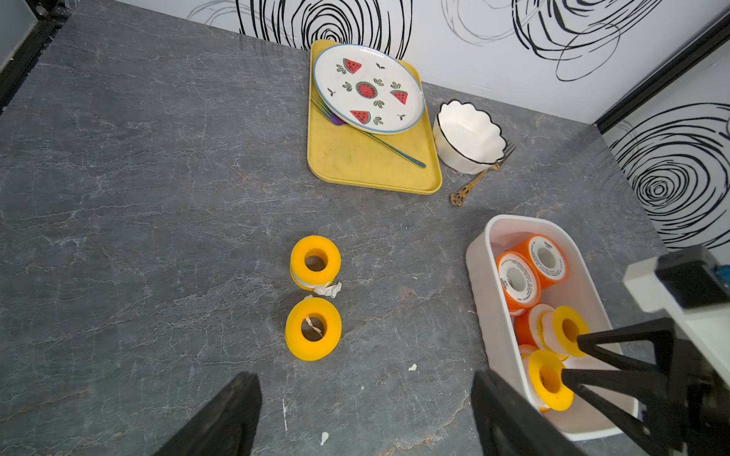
- the white storage box at (488, 303) camera distance (centimeters): 34.1
- distant one of the surface at (448, 250), the surface at (282, 278): surface at (448, 250)
- depth to the surface at (433, 57) (centimeters): 56.6
